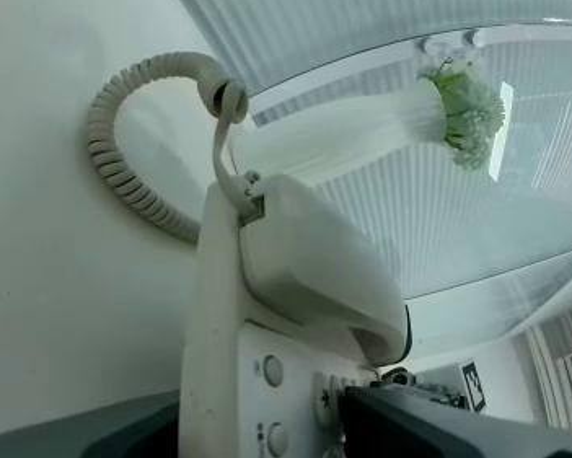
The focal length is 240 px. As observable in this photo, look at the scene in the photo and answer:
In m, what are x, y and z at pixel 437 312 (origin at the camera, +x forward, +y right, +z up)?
(1.281, 0.918, -0.469)

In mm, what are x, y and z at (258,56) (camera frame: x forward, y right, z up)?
(368, -43, 280)

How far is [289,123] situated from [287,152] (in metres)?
0.034

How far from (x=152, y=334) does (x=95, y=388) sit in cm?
4.1

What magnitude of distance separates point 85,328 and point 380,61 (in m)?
0.483

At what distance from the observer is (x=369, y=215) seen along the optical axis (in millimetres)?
659

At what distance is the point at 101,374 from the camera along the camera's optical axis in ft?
0.254

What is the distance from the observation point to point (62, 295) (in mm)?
76

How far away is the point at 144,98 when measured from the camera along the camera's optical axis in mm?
162

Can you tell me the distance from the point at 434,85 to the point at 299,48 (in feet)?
0.790

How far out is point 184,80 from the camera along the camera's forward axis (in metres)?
0.225

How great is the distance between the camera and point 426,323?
1.445 meters

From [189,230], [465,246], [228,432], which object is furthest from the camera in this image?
[465,246]

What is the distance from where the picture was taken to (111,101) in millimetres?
119

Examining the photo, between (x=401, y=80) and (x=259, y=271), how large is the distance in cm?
47.3

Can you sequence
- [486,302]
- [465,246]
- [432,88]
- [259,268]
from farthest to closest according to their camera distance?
[486,302] > [465,246] > [432,88] > [259,268]

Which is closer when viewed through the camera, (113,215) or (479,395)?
(113,215)

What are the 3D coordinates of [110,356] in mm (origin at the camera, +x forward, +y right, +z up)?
(85, -79, -53)

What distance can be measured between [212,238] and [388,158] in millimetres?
544

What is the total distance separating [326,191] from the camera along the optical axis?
23.18 inches

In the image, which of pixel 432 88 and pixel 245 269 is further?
pixel 432 88

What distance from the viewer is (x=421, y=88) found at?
21.7 centimetres

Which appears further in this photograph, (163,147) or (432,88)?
(432,88)
